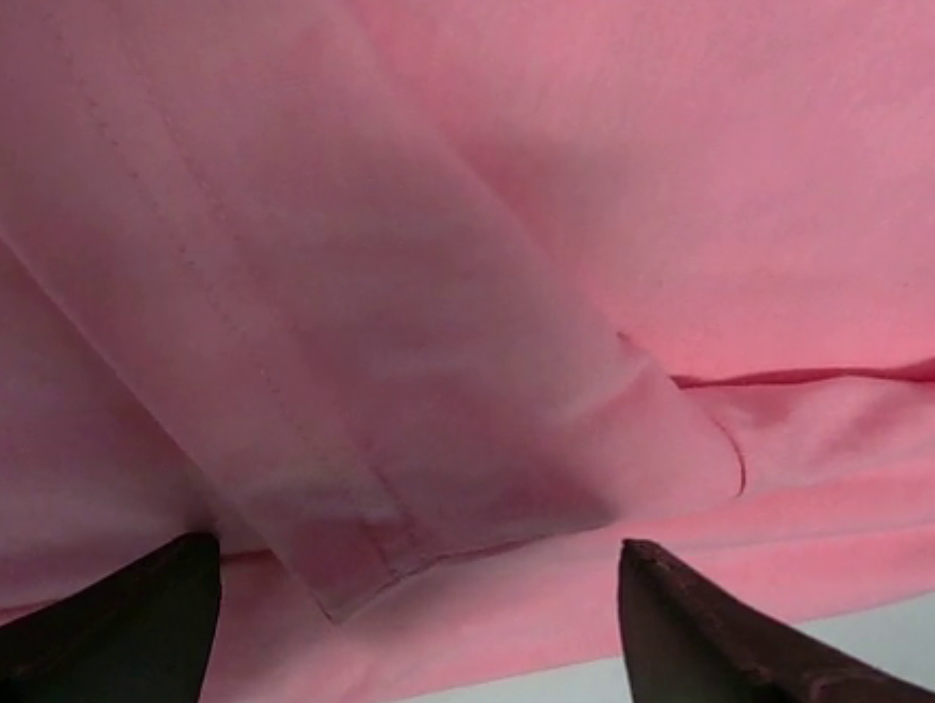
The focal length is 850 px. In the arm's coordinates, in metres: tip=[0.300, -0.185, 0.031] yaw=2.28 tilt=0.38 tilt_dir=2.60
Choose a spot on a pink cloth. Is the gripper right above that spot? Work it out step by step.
Pink cloth: at (429, 268)
Spot straight below the gripper: (403, 531)
Error right in the image ≈ 0.007 m
Error up in the image ≈ 0.051 m
Image right, in the arm's axes = (cos(yaw), sin(yaw)) = (cos(2.28), sin(2.28)) = (-0.651, 0.759)
Image up, in the arm's axes = (-sin(yaw), cos(yaw)) = (-0.759, -0.651)
Move = error right · image right + error up · image up = 0.007 · (-0.651, 0.759) + 0.051 · (-0.759, -0.651) = (-0.043, -0.028) m
Goal = tip + move = (0.300, -0.185) + (-0.043, -0.028) = (0.257, -0.213) m
Distance to move = √((-0.043)² + (-0.028)²) = 0.051 m
Lined up (within 0.02 m)? 0.051 ≥ 0.02, so no
